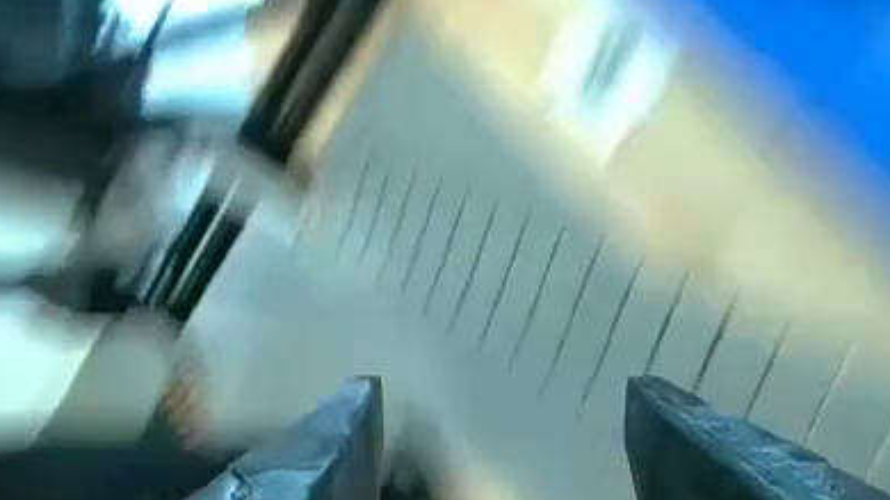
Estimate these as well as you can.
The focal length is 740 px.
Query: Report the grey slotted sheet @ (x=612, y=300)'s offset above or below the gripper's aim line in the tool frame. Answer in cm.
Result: It's 12.2 cm down.
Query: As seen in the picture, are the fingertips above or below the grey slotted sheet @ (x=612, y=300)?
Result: In the picture, the fingertips are below the grey slotted sheet @ (x=612, y=300).
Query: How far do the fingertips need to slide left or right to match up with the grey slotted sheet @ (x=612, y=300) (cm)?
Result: I'd say 9.8 cm right.
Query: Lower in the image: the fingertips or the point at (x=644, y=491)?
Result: The point at (x=644, y=491) is lower in the image.
